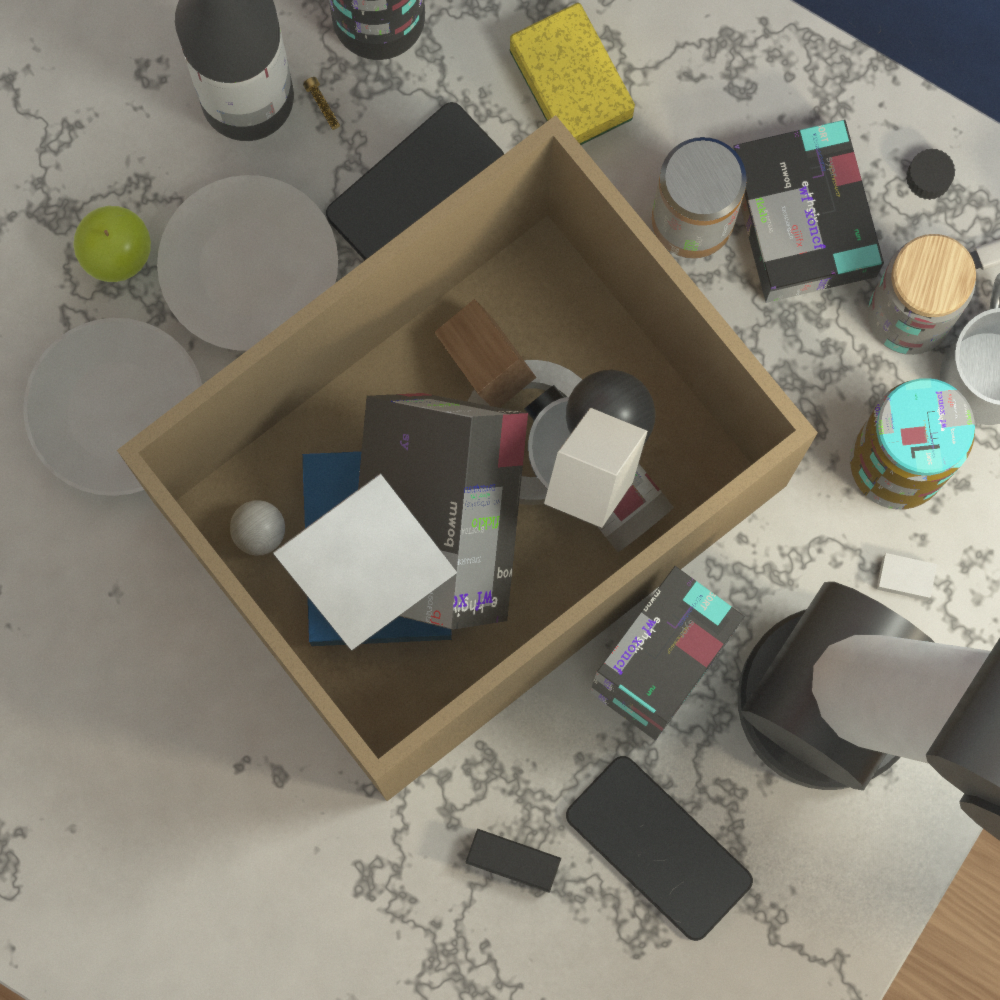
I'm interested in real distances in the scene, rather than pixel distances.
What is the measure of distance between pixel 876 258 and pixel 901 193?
0.085 metres

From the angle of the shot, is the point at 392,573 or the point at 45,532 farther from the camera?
the point at 45,532

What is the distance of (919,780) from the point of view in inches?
87.12

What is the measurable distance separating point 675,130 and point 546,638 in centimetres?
50.3

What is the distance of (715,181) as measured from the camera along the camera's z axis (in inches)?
85.33

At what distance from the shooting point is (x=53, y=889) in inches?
86.51

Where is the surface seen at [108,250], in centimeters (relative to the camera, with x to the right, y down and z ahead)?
(-30.6, -19.5, 222.7)

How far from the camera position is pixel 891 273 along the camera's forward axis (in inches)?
84.99

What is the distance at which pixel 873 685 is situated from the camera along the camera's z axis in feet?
6.439

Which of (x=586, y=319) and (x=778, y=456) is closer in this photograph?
(x=778, y=456)

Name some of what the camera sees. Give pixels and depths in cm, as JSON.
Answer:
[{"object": "box", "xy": [595, 467], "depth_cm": 202.6}, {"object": "can", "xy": [698, 197], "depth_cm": 216.5}]

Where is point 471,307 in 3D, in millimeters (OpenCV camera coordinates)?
(-22, -151, 2233)

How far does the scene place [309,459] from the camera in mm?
2220

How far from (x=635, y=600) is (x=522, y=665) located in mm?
211

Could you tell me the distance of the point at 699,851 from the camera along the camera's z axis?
219.5 cm

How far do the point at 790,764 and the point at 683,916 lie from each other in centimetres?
14.3

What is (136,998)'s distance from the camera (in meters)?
2.183

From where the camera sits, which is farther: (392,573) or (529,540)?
(529,540)
